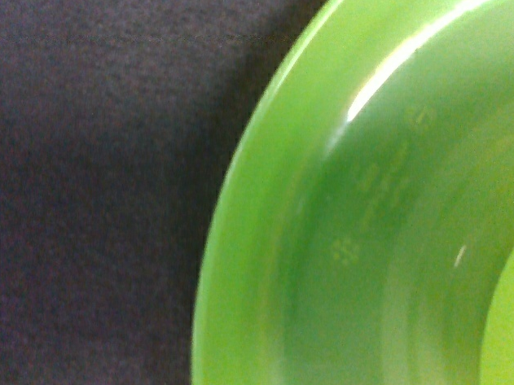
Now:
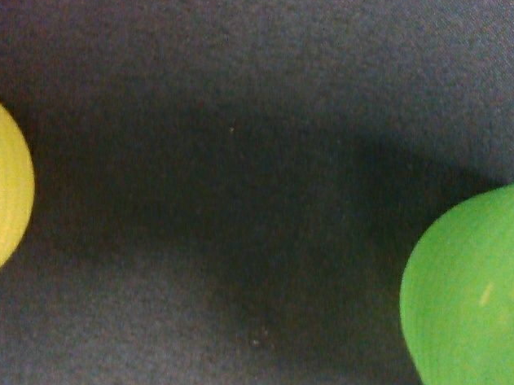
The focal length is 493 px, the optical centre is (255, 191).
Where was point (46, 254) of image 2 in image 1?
out of view
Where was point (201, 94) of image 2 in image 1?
out of view
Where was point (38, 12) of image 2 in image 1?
out of view
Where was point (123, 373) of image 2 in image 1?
out of view
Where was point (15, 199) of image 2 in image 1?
out of view
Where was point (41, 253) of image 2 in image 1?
out of view
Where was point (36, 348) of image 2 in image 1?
out of view
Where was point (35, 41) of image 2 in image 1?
out of view
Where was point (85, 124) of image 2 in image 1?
out of view
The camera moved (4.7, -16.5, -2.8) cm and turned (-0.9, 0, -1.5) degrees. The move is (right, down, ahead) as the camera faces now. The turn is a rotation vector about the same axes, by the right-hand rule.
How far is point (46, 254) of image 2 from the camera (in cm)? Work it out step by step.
In image 1: out of view, so can't triangulate
Depth by eye ≈ 13.2 cm
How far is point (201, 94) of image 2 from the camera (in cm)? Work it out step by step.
In image 1: out of view, so can't triangulate
Depth by eye ≈ 13.2 cm
